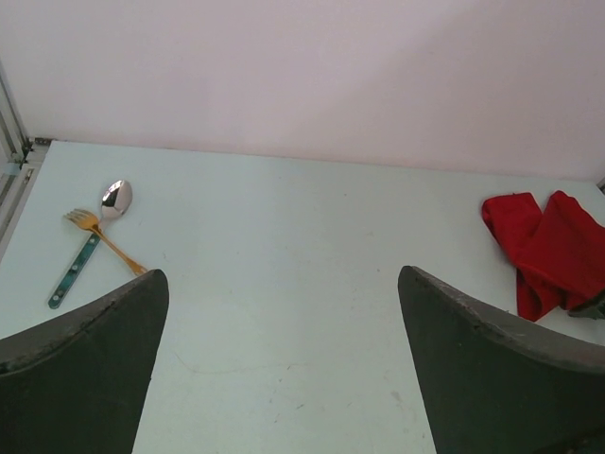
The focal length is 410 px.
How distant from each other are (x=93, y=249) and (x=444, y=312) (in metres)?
0.544

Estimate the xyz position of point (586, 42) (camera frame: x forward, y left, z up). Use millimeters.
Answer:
(657, -447, 292)

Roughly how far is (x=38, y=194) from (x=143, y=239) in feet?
0.595

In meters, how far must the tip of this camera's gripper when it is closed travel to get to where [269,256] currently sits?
0.453

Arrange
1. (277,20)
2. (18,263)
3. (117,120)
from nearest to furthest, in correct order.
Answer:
1. (18,263)
2. (277,20)
3. (117,120)

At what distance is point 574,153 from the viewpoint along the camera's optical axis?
0.846m

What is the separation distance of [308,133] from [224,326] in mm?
379

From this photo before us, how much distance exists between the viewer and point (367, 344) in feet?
1.771

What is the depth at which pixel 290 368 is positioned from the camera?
1.632 feet

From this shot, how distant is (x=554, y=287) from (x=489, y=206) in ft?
0.590

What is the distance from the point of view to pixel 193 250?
1.904 ft

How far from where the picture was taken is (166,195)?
638 millimetres

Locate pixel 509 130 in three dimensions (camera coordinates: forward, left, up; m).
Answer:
(0.777, -0.387, 0.180)

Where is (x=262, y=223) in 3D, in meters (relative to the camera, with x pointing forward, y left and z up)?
(0.639, 0.064, 0.005)

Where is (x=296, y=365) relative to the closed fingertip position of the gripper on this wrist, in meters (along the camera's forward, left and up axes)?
(0.352, 0.000, -0.153)

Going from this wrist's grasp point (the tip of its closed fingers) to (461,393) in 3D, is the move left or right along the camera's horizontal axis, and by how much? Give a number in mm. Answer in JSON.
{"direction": "right", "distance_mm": 46}

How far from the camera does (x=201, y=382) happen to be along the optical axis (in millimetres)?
464

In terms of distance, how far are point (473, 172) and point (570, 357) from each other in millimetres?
842

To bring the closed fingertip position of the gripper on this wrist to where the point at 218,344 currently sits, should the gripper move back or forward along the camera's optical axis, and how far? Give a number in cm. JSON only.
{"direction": "forward", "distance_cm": 34.8}

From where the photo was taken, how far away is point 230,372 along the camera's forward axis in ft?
1.570

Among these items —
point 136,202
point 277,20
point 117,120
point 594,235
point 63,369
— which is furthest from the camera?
point 594,235

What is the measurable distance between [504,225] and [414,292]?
2.233ft

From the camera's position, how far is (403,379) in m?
0.519

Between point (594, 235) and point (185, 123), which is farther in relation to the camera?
point (594, 235)

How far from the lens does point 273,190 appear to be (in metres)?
0.692

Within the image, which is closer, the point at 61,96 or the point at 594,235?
the point at 61,96

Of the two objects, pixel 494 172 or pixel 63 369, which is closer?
pixel 63 369
